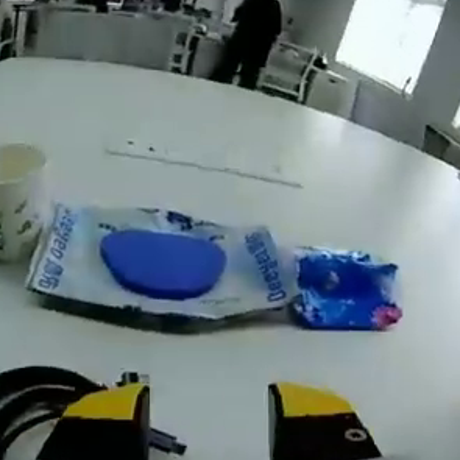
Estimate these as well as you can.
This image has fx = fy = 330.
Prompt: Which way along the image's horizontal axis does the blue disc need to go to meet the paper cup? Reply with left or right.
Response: left

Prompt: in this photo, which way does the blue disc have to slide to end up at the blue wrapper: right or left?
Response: right

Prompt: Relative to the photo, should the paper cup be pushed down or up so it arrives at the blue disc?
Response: down

